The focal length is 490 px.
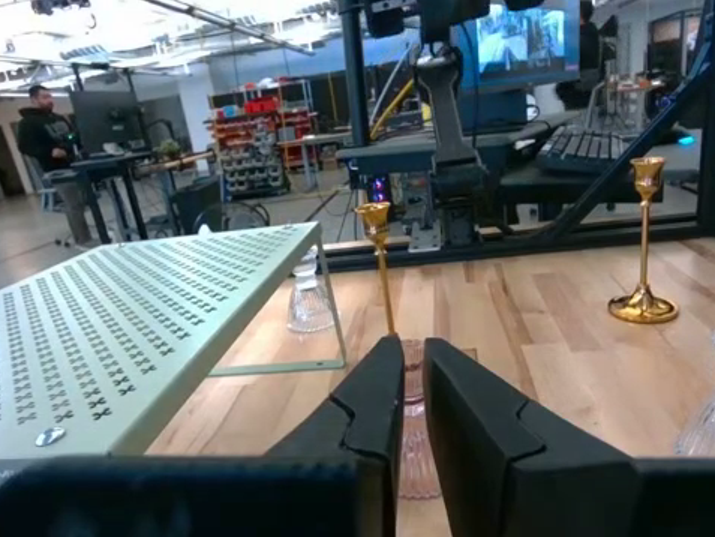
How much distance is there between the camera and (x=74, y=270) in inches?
14.08

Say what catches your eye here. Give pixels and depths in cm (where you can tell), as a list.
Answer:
- person [42,135]: 369.6 cm
- pinkish holder [409,426]
- stand [81,336]: 24.5 cm

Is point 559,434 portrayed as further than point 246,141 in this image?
No

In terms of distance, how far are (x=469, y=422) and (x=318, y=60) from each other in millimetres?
4250

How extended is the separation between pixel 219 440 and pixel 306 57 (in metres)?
4.020

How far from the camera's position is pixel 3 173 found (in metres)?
4.261

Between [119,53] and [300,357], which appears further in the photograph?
[119,53]

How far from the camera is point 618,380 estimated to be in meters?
0.356

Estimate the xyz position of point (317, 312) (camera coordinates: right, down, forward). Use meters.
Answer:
(-0.041, 0.045, 0.494)

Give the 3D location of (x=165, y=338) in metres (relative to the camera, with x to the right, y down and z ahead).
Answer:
(-0.090, 0.033, 0.229)

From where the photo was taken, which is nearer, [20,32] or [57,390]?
[57,390]

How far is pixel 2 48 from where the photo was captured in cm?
393.9

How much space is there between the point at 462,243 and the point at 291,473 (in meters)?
0.663

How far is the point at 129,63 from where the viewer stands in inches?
155.57

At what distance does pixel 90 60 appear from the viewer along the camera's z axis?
3931 mm

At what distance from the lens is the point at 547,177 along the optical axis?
74.0 cm

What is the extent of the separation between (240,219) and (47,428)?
3.467 metres

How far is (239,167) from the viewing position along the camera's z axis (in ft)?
12.662
